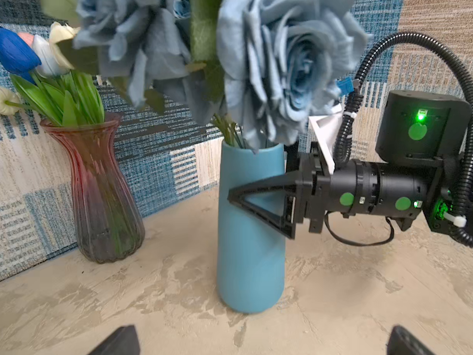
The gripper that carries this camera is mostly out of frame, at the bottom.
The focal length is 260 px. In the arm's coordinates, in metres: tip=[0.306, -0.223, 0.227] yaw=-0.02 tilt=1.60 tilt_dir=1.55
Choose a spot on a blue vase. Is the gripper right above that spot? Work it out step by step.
Blue vase: at (249, 244)
Spot straight below the gripper: below the picture
Error right in the picture ~ -0.009 m
Error up in the picture ~ 0.192 m
Picture right, in the arm's axes = (cos(yaw), sin(yaw)) = (cos(-0.02), sin(-0.02)) = (1.000, -0.020)
Picture up, in the arm's axes = (-sin(yaw), cos(yaw)) = (0.020, 1.000)
Move = error right * picture right + error up * picture up = -0.009 * (1.000, -0.020) + 0.192 * (0.020, 1.000) = (-0.005, 0.192) m
Goal = tip + move = (0.306, -0.223) + (-0.005, 0.192) = (0.301, -0.031) m
Length of the move = sqrt((-0.005)**2 + 0.192**2) = 0.192 m
Lined up (within 0.02 m)? 0.192 >= 0.02, so no
